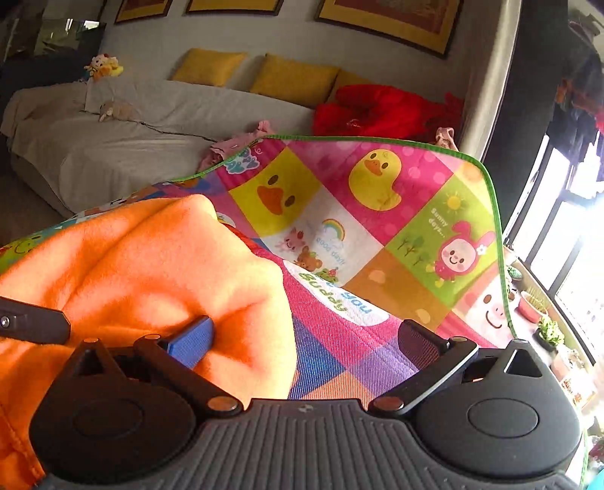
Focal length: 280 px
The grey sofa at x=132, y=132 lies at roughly 108.5 cm from the camera.
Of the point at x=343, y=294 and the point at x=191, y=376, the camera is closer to the point at x=191, y=376.
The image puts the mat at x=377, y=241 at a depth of 53.8 cm.
